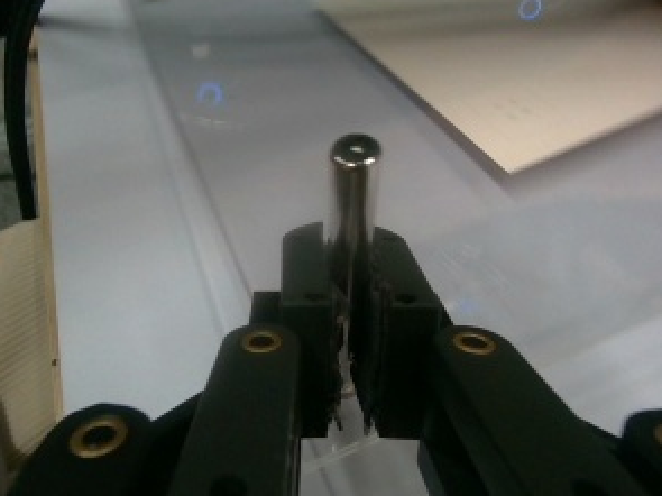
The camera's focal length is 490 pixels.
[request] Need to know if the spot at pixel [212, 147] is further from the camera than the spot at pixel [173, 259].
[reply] Yes.
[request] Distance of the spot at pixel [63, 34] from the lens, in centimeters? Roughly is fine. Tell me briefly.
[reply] 22 cm or so.
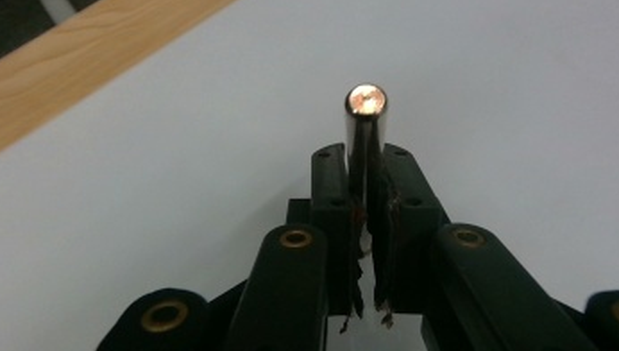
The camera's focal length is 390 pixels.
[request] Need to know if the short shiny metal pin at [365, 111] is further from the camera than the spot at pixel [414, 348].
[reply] No.
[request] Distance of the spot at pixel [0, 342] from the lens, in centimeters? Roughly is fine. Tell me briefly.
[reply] 13 cm or so.
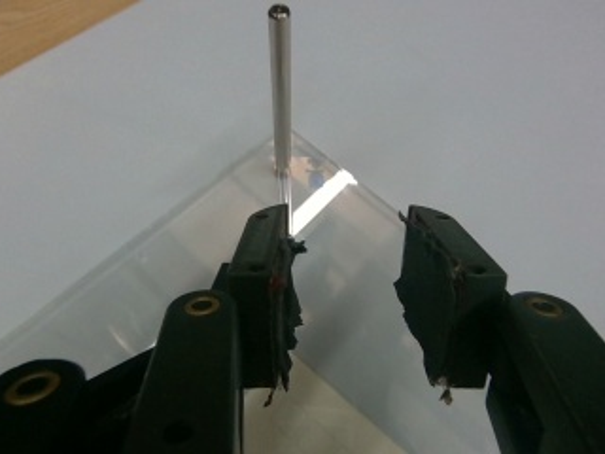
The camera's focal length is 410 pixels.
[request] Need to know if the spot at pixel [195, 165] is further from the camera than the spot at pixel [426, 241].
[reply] Yes.
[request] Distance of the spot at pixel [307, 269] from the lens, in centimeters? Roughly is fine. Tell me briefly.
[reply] 15 cm or so.
